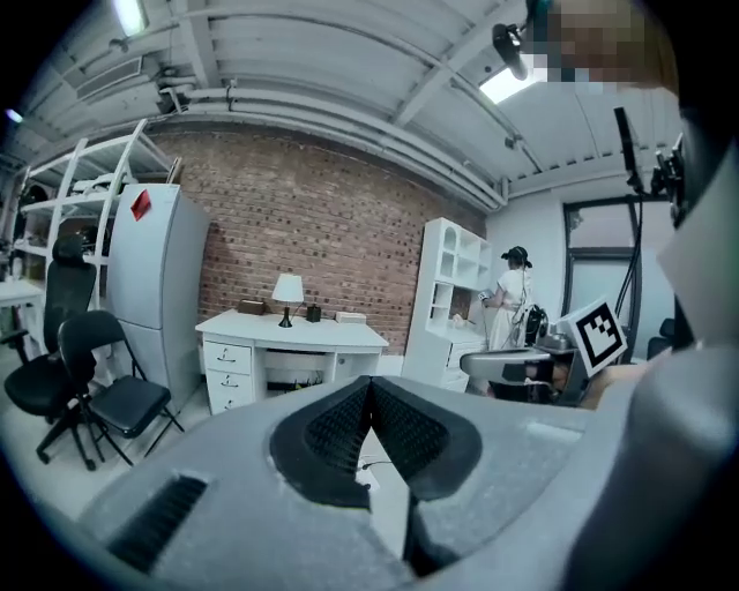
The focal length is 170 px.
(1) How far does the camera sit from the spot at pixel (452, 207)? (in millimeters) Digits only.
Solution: 2094
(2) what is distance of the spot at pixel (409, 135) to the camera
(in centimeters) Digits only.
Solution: 127.4
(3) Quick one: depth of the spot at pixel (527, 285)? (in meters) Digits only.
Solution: 1.327
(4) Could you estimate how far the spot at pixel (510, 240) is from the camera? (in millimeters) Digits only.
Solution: 2032
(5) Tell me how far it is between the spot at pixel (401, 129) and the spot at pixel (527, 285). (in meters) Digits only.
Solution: 1.869
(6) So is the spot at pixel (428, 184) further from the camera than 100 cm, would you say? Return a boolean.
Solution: True
